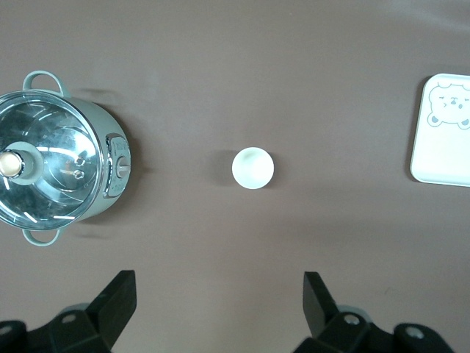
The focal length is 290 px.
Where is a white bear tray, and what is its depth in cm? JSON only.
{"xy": [441, 150], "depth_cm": 58.7}
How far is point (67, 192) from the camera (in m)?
0.526
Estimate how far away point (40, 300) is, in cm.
66.2
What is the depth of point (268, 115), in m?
0.598
